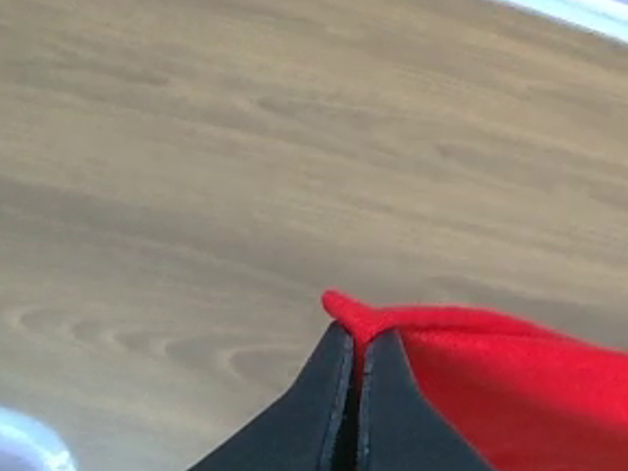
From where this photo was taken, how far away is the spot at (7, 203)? 493 millimeters
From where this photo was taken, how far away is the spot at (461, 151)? 565 millimeters
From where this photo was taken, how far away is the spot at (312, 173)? 537 millimeters
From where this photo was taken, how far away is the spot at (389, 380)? 113 millimeters
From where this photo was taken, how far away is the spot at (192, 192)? 516 millimeters
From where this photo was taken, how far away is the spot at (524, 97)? 593 millimeters
